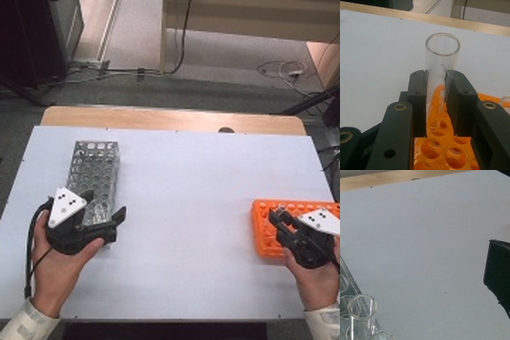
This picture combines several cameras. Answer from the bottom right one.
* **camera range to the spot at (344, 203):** 36 cm
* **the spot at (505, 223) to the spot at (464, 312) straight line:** 24 cm
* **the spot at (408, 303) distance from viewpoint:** 25 cm
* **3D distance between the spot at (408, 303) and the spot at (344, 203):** 23 cm
